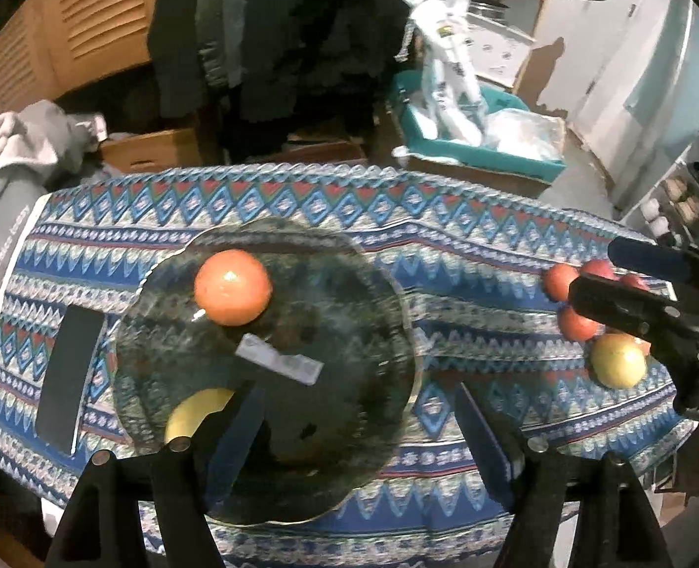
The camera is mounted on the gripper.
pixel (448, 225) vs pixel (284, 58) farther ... pixel (284, 58)
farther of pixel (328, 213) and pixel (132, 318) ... pixel (328, 213)
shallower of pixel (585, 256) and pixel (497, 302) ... pixel (497, 302)
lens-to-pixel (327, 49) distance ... 44.0 centimeters
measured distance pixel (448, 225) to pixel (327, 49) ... 42.6 centimeters
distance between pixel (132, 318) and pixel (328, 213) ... 22.0 centimeters
